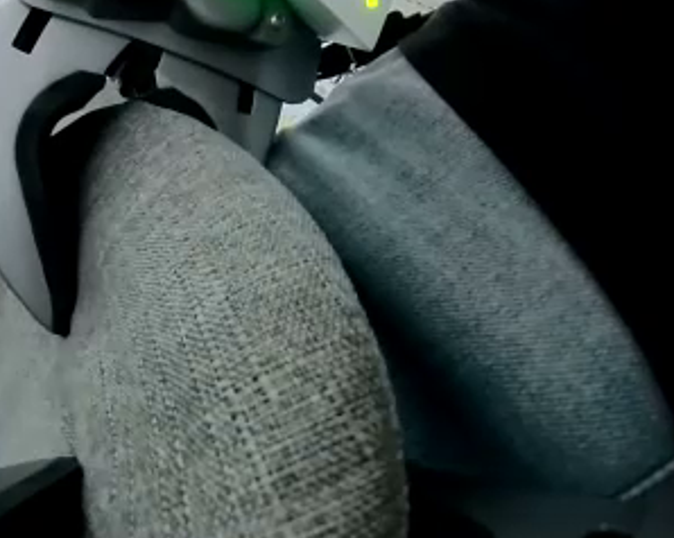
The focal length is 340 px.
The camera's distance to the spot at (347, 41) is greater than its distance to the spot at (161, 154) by 29 mm.
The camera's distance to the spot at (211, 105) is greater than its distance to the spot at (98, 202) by 26 mm.
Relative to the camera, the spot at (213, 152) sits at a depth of 102 mm.
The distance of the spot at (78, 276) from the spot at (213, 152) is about 69 mm.
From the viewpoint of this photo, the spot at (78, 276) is 101 mm away.
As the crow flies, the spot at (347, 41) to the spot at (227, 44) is 47 mm.
